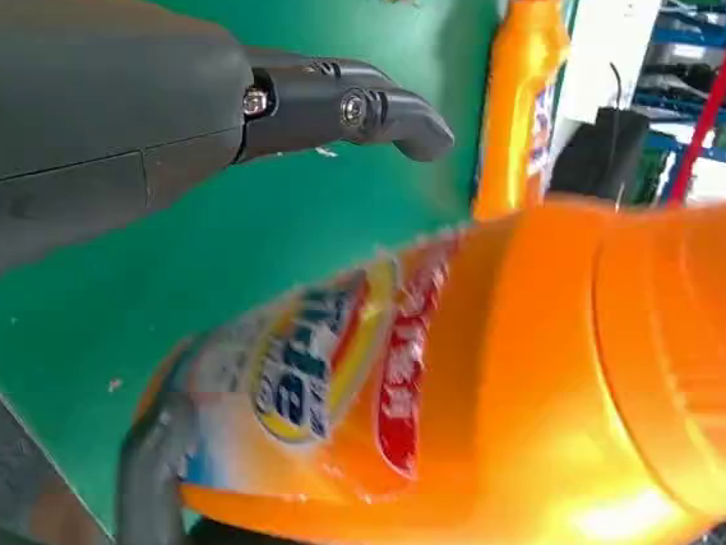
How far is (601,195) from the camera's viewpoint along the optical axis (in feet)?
2.90

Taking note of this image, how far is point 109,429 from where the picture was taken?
1.032 feet

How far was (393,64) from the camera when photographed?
1.350 feet

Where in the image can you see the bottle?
[550,398]

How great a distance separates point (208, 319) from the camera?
350 mm
